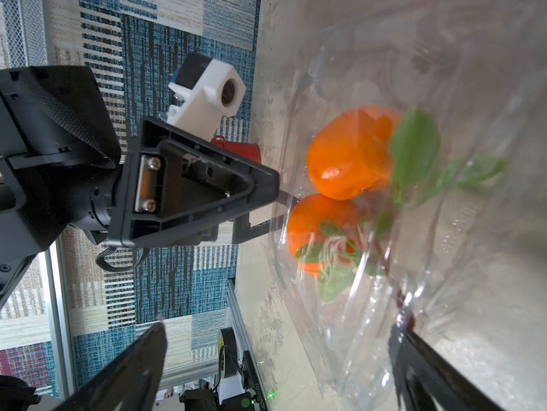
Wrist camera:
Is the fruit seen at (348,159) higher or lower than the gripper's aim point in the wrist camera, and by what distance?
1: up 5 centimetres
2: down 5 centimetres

1

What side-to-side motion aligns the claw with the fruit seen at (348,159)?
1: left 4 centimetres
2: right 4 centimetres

2

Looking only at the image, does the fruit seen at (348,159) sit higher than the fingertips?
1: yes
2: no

1

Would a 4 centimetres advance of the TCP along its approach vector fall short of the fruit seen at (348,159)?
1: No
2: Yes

2

